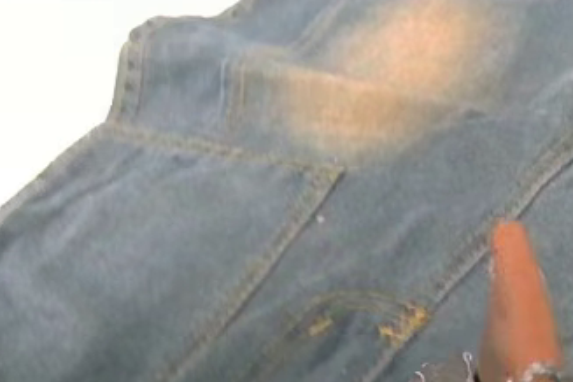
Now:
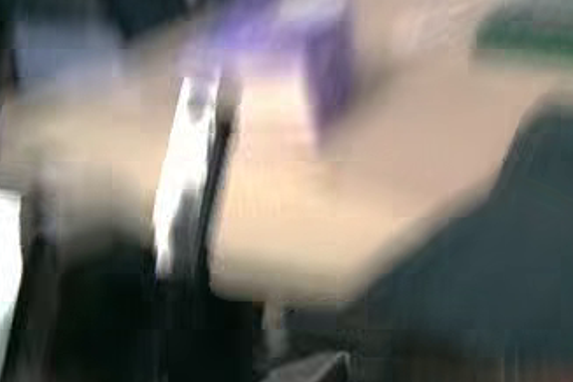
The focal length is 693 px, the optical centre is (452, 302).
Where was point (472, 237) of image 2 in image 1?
[81, 167]
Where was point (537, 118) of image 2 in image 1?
[153, 33]
